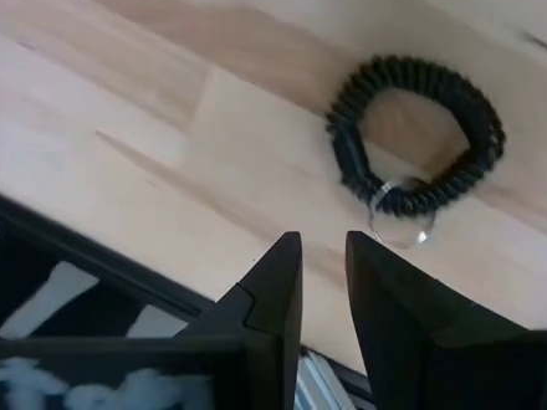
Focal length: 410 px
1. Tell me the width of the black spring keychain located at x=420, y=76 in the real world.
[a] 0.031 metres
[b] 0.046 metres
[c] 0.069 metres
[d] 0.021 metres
b
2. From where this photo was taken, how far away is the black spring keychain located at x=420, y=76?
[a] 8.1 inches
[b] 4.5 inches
b
